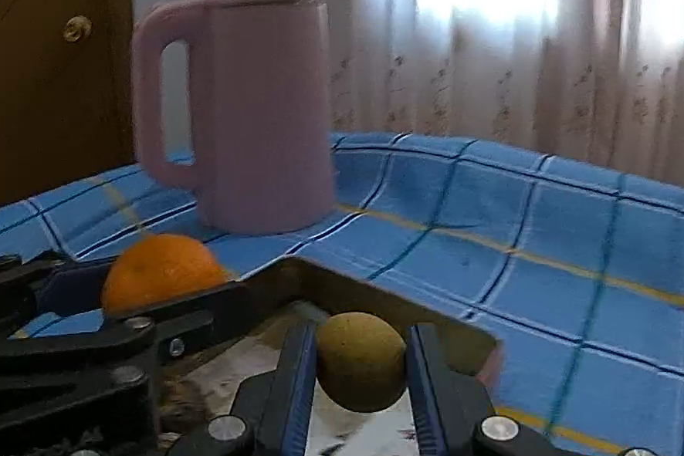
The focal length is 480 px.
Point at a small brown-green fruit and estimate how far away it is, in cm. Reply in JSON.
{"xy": [359, 360], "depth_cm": 11.9}
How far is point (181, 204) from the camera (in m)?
0.475
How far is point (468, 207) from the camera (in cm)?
41.6
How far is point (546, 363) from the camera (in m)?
0.262
